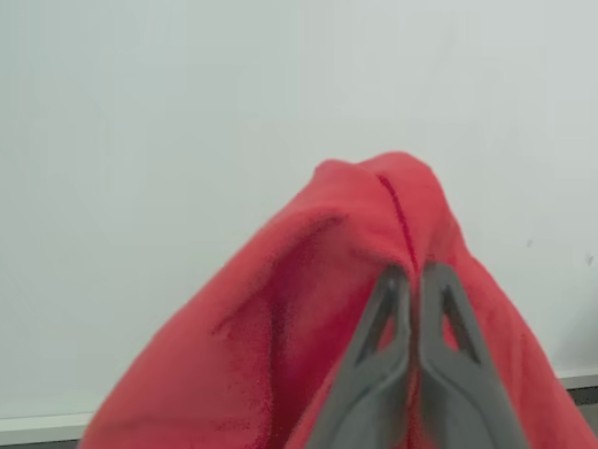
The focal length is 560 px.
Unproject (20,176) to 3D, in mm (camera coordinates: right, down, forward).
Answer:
(-224, -38, 508)

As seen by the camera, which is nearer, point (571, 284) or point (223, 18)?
point (223, 18)

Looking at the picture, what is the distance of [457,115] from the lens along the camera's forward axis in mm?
511

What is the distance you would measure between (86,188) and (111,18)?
14.4 cm

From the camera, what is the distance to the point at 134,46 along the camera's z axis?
0.465 meters

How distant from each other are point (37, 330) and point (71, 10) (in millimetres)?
303

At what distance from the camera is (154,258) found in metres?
0.557

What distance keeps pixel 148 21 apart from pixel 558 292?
511 mm

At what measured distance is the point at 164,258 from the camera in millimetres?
558

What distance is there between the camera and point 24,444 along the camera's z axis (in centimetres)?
65.2

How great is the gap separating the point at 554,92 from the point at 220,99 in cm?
30.6

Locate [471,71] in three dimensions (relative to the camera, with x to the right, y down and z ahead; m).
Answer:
(0.155, -0.138, 0.493)

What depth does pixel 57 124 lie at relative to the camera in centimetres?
49.0

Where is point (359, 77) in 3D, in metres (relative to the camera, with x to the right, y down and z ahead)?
(0.054, -0.126, 0.488)

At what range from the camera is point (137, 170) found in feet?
1.684

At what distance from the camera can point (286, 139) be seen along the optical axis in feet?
1.671

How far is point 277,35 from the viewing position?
468 millimetres

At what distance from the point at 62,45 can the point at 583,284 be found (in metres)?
0.578

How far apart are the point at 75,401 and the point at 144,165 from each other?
28.7 centimetres
